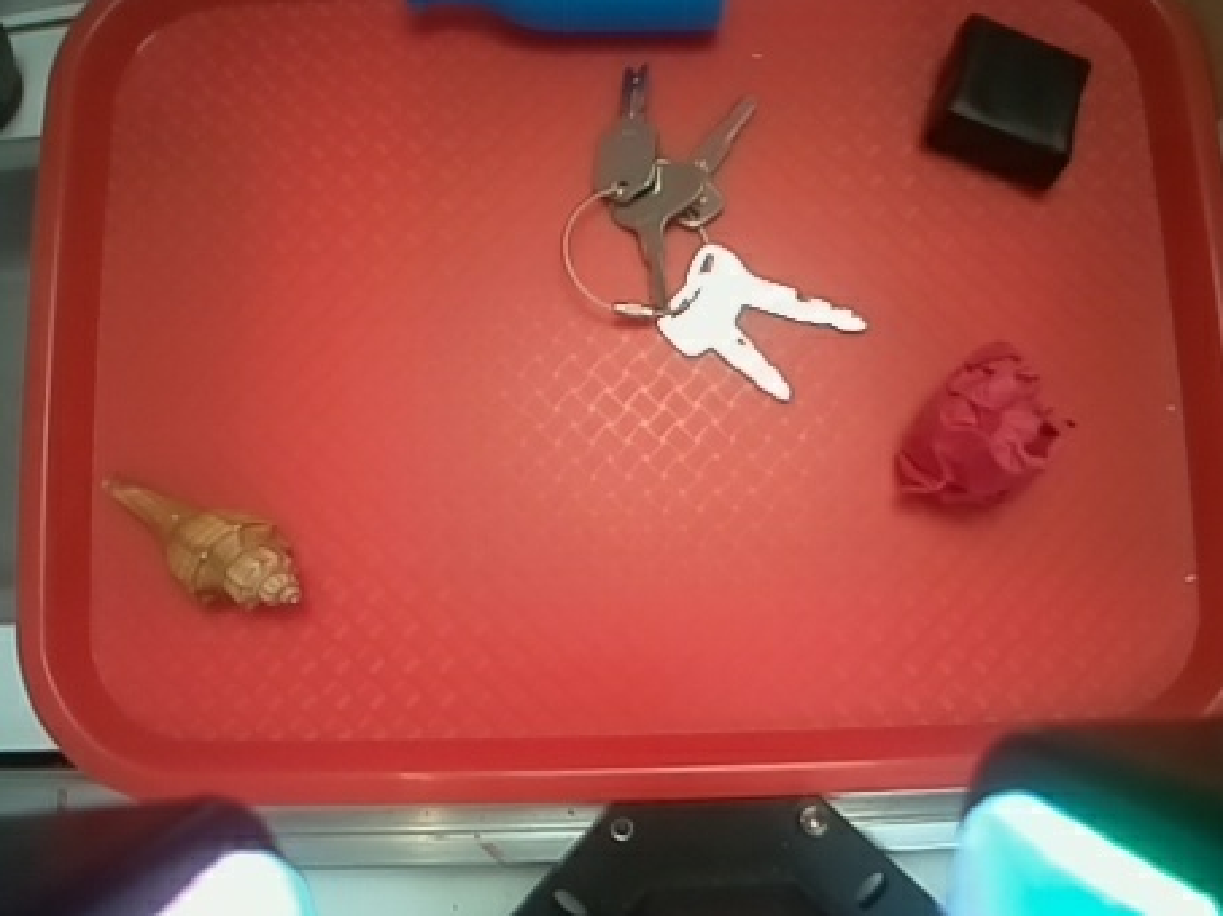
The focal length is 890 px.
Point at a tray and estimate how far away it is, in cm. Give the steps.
Pixel: (634, 753)
Edges: (634, 46), (650, 795)
Span in the image = √((650 − 634)² + (795 − 46)²) = 749 px
Physical span ≈ 26.6 cm
Depth = focal length × physical span ÷ span in the image = 890 × 26.6 ÷ 749 = 31.6 cm
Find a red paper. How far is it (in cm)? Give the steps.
Pixel: (981, 427)
Edges: (932, 393), (1023, 484)
Span in the image = √((1023 − 932)² + (484 − 393)²) = 129 px
Physical span ≈ 4.3 cm
Depth = focal length × physical span ÷ span in the image = 890 × 4.3 ÷ 129 = 29.7 cm
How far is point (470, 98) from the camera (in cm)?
31.9
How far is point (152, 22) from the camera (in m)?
0.319
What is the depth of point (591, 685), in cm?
30.1
